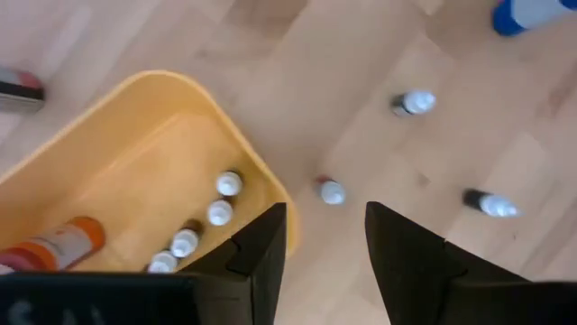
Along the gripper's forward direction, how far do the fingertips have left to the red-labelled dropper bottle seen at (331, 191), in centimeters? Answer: 11.3
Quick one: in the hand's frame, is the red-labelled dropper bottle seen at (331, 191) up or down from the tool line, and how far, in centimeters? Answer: down by 4.2
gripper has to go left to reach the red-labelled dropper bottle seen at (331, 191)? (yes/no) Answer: no
